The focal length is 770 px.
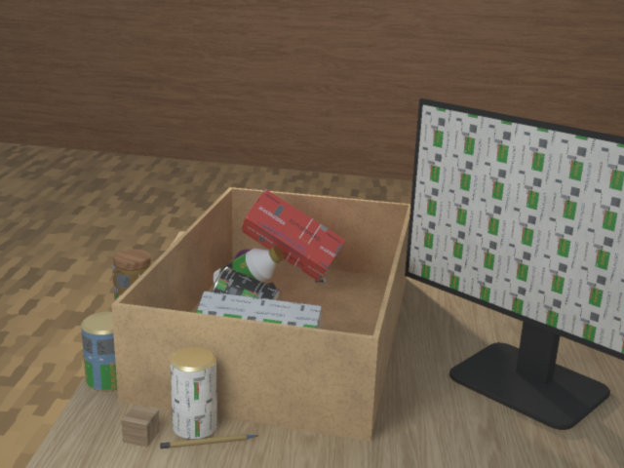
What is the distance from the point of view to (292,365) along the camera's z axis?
112.3cm

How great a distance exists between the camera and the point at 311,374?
3.683 feet

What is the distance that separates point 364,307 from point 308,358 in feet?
1.462

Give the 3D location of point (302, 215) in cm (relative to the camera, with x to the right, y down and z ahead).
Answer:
(-1.8, -3.4, 146.0)

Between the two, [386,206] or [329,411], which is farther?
[386,206]

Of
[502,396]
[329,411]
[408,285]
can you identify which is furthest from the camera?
[408,285]

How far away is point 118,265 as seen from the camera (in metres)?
1.347

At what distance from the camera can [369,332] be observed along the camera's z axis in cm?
144.7

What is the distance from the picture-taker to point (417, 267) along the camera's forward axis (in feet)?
4.605

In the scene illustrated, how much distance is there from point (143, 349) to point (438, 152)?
581 millimetres

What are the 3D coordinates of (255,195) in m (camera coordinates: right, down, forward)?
(-0.122, -0.084, 1.686)

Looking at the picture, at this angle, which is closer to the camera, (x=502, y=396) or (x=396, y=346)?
(x=502, y=396)

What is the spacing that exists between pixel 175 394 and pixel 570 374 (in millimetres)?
667

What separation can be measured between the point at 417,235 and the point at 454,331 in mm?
216

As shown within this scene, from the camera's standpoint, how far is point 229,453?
1101 millimetres

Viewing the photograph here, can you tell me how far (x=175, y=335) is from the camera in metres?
1.146

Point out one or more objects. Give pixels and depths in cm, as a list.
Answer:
- can (99,351): 120.5 cm
- pen (206,441): 111.5 cm
- box (292,234): 144.2 cm
- cube (140,425): 109.4 cm

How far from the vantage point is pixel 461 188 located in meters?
1.296
